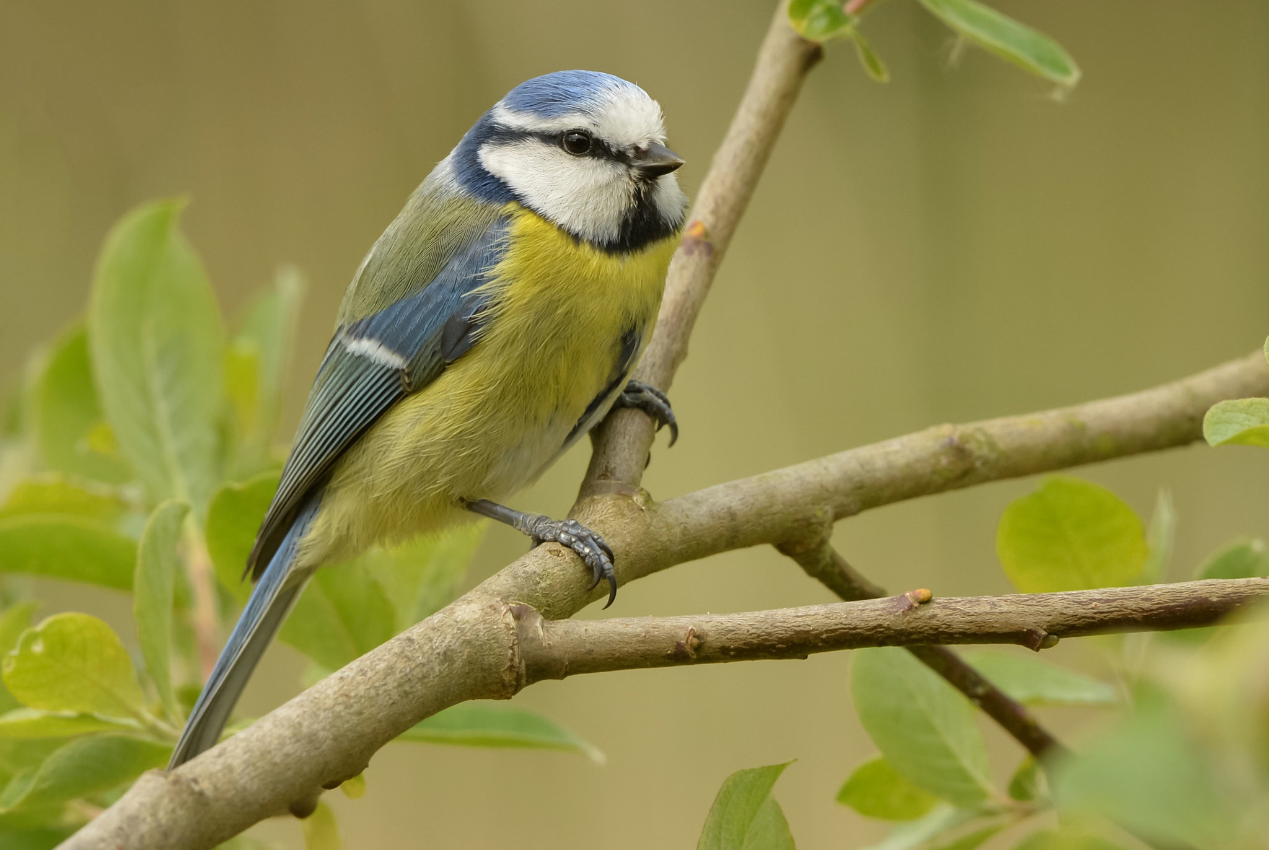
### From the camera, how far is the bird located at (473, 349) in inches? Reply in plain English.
Somewhere near 9.5 inches.

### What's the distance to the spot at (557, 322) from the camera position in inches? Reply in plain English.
Estimated at 9.3 inches.

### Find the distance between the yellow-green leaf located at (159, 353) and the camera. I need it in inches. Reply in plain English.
I'd estimate 9.1 inches.

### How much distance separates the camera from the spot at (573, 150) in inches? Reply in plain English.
Close to 9.9 inches.

